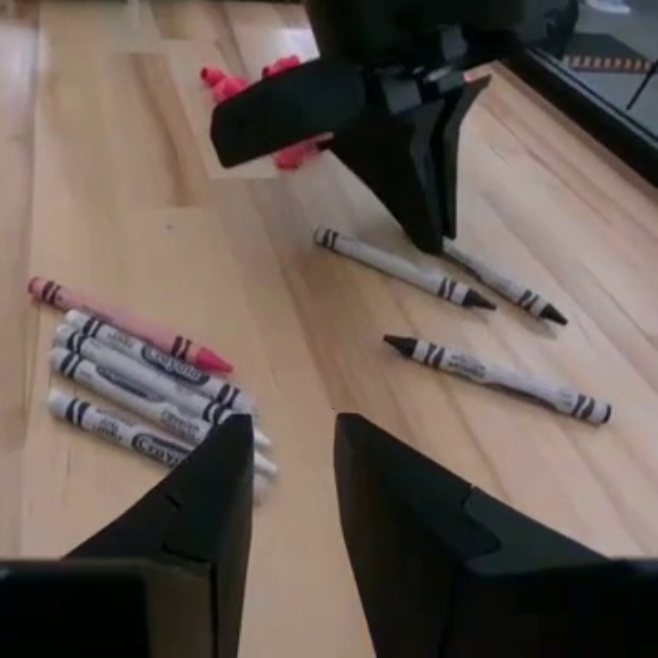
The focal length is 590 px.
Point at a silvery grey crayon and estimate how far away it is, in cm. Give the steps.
Pixel: (578, 404)
Opposite edges: (384, 337), (608, 416)
Apparent size = sqrt((608 - 384)**2 + (416 - 337)**2) = 238 px
True size ~ 9.1 cm
Depth = focal length * true size / apparent size = 590 * 9.1 / 238 = 22.6 cm
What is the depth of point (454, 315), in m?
0.270
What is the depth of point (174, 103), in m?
0.390
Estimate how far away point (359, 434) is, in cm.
9.5
